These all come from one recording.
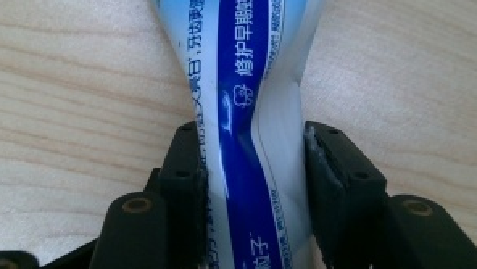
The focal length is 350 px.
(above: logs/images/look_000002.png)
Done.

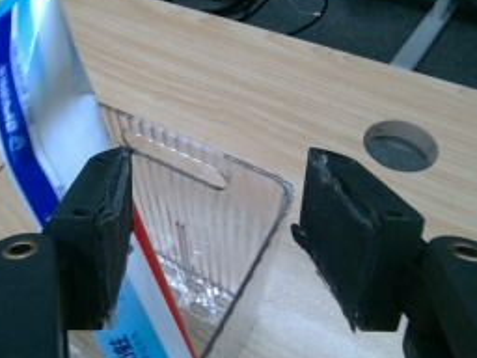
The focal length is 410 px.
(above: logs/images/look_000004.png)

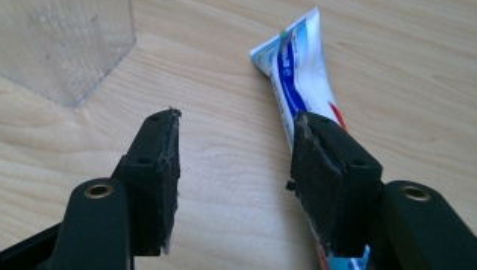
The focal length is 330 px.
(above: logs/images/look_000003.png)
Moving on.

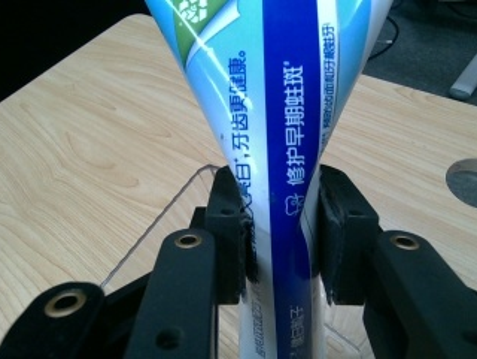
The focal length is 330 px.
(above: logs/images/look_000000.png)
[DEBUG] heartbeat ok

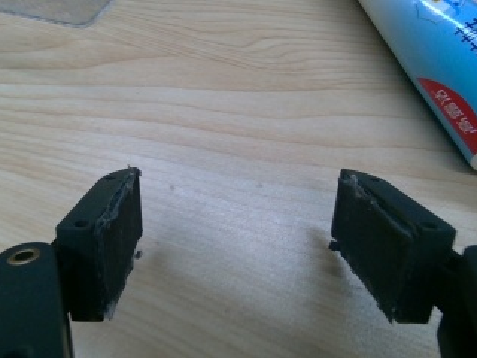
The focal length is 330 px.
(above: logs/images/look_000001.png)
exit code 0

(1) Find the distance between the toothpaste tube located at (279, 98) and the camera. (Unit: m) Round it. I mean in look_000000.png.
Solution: 0.08
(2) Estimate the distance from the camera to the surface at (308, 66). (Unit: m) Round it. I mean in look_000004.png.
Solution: 0.36
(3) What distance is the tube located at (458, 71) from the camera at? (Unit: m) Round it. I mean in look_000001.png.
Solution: 0.12
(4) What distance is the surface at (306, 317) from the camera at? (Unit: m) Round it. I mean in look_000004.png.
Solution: 0.23
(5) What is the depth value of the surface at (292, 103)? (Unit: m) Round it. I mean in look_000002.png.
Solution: 0.09
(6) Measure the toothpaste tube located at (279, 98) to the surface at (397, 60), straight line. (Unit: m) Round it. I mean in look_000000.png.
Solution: 1.50
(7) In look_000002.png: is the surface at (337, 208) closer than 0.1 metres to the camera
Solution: yes
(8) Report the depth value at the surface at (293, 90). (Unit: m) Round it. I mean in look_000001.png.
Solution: 0.15
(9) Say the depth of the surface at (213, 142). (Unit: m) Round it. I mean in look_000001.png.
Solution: 0.14
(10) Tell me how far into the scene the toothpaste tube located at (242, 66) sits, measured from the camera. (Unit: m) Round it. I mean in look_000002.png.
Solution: 0.08
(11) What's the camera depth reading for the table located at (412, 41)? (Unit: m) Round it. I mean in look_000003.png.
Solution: 0.29
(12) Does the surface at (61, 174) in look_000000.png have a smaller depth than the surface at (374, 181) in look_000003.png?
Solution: no
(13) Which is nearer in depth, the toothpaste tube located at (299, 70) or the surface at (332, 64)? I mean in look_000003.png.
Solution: toothpaste tube located at (299, 70)
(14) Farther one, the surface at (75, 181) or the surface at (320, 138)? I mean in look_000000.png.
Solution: surface at (75, 181)
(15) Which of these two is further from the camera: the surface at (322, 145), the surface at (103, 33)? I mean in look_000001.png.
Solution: surface at (103, 33)
